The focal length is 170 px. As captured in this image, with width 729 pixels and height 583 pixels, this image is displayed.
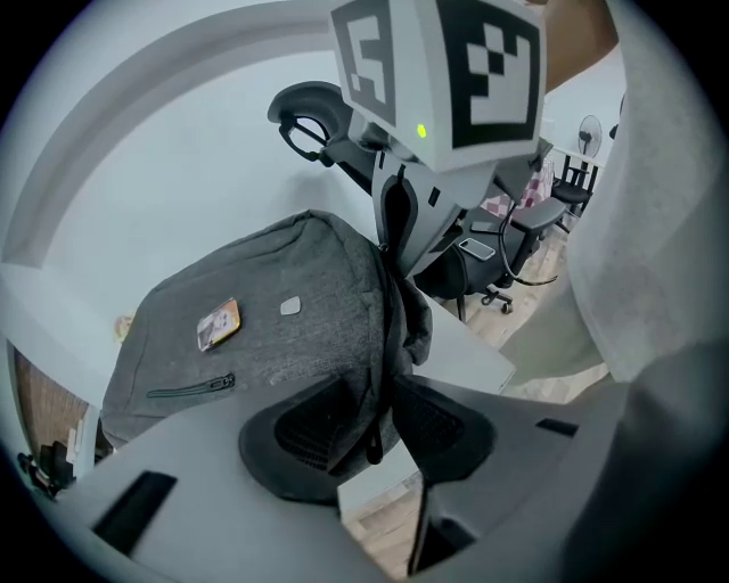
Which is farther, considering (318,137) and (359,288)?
(318,137)

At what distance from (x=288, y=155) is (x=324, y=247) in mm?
622

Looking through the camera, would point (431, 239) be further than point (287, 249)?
No

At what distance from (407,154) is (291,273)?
5.50 inches

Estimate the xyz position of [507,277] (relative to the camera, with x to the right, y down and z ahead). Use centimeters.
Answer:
(53.3, -5.5, 54.0)

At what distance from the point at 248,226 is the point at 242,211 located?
0.205ft

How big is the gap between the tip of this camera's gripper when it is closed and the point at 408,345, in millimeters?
27

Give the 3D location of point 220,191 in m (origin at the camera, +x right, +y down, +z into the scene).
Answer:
(-0.506, -0.349, 0.441)

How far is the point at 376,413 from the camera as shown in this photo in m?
0.09

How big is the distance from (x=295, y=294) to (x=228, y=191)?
0.63 metres

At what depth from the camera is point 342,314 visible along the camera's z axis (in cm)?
13.2

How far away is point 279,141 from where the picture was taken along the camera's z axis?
1.514ft

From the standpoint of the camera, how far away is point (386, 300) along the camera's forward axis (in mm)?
123

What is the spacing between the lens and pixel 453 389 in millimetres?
67

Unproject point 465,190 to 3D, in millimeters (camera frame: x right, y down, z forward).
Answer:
(45, -46, 65)

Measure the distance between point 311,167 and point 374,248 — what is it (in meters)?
0.66

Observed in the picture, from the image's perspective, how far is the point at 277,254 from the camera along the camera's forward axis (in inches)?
7.14

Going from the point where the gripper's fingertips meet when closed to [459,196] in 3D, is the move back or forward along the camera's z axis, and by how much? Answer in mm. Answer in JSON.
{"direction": "back", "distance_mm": 41}

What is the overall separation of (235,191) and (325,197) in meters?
0.36

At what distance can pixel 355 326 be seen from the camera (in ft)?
0.41

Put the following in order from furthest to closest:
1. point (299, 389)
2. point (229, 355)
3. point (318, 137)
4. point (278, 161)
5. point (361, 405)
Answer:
point (278, 161), point (318, 137), point (229, 355), point (361, 405), point (299, 389)

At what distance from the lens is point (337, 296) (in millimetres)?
140

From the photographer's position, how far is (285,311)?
0.14 m

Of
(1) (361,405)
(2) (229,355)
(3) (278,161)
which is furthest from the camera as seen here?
(3) (278,161)

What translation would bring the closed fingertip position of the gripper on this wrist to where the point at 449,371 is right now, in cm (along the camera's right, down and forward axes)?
(6.2, 1.4, 1.8)

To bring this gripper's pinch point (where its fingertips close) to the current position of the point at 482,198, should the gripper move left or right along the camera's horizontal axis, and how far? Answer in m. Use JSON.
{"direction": "right", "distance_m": 0.042}

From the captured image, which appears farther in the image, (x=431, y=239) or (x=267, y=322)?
(x=267, y=322)
